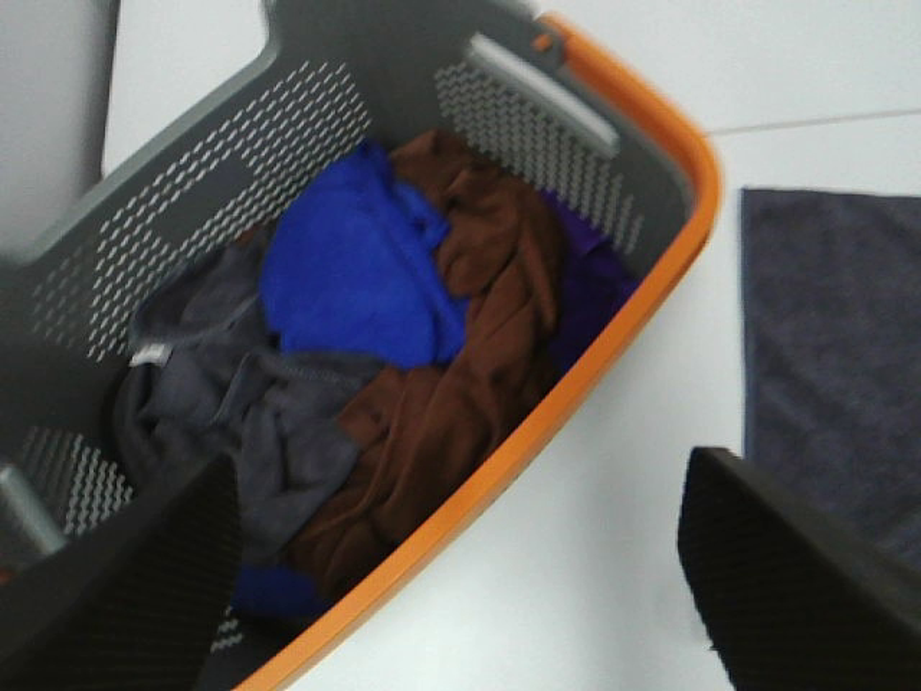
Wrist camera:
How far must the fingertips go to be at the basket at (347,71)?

15.5 inches

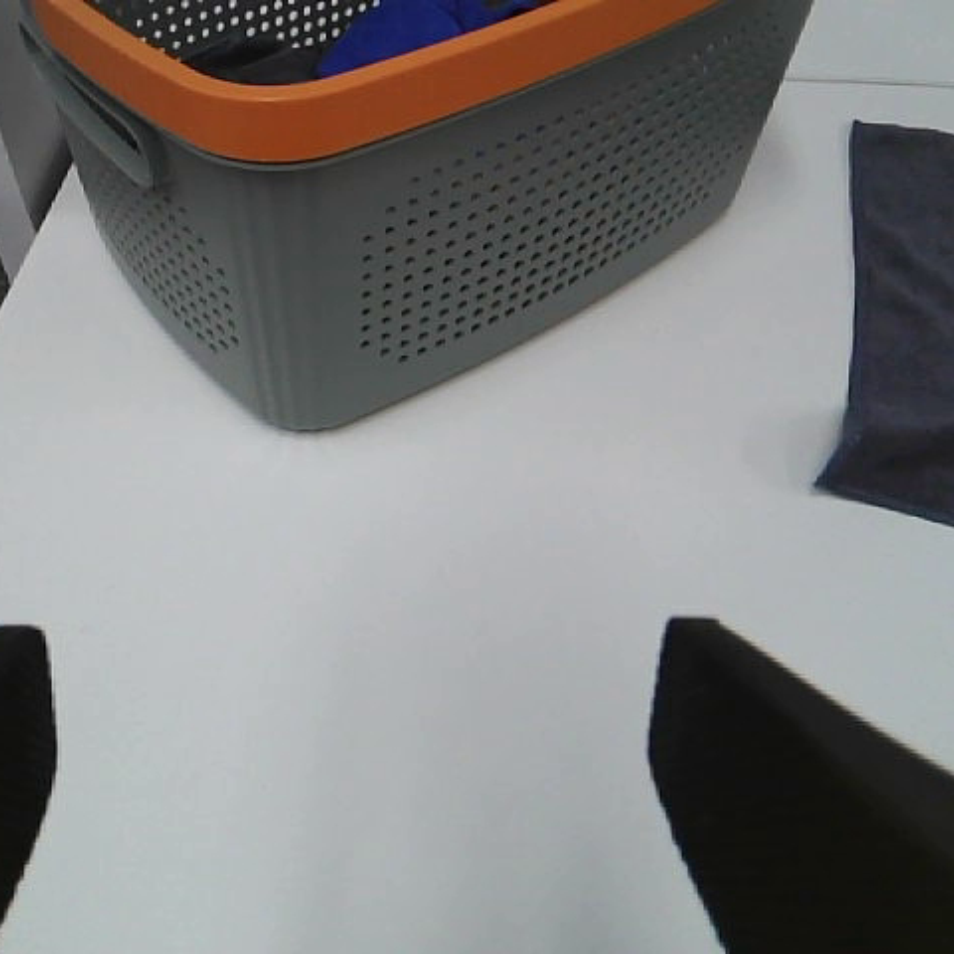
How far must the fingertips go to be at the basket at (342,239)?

11.0 inches

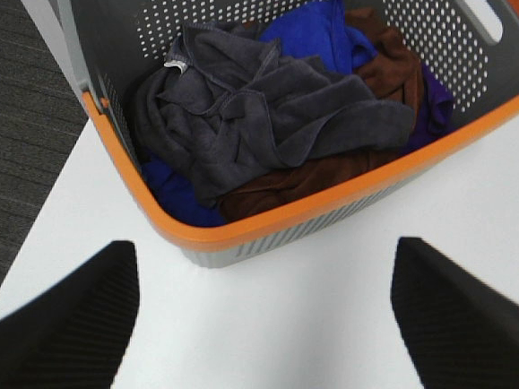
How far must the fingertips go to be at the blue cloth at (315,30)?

16.5 inches

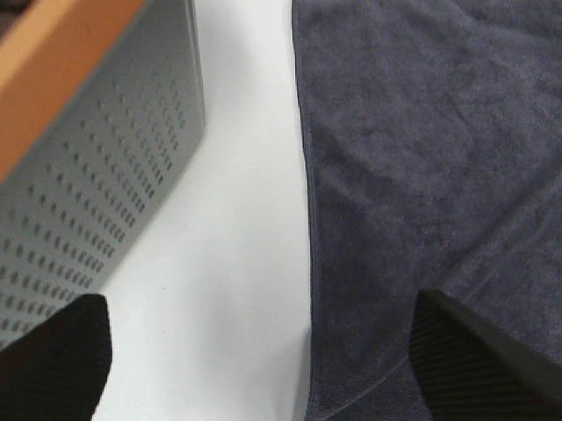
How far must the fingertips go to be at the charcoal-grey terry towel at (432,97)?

11.3 inches

